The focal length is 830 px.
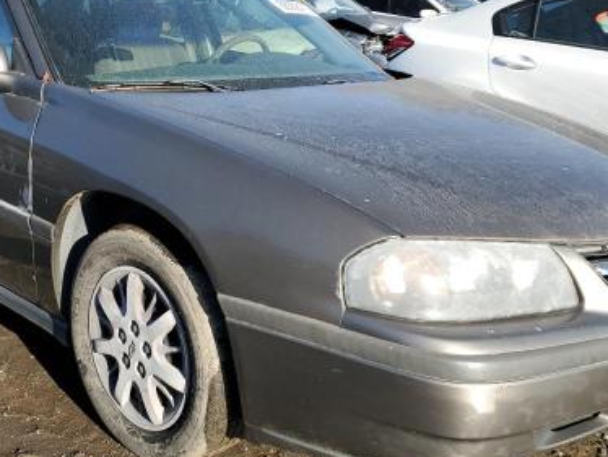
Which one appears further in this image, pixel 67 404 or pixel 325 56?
pixel 325 56

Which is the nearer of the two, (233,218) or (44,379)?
(233,218)

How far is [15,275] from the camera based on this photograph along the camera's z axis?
9.34 ft

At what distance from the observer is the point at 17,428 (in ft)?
8.84

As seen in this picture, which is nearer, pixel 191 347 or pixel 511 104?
pixel 191 347

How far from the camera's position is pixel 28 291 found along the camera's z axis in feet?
9.27

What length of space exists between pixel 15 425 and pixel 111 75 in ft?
3.95

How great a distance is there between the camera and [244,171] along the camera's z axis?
2168 millimetres

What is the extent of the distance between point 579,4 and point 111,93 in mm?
3610

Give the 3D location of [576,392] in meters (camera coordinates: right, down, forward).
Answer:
(0.65, 0.39, 2.06)

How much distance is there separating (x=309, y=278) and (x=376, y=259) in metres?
0.17

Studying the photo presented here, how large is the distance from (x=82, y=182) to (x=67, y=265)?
0.35 m

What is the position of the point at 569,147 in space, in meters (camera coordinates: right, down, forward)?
(0.85, -0.26, 2.74)

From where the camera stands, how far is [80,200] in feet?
8.33

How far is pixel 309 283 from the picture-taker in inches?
79.8

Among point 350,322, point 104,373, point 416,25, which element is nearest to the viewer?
point 350,322

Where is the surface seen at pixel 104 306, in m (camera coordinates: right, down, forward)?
(-0.62, 0.24, 2.54)

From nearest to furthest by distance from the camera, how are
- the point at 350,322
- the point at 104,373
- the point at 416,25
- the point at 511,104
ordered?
the point at 350,322
the point at 104,373
the point at 511,104
the point at 416,25

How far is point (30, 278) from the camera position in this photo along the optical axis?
278 centimetres

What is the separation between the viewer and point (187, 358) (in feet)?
7.64

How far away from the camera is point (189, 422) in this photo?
2.36 m

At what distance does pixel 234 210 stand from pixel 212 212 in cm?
7

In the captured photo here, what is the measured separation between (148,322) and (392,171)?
0.84 meters
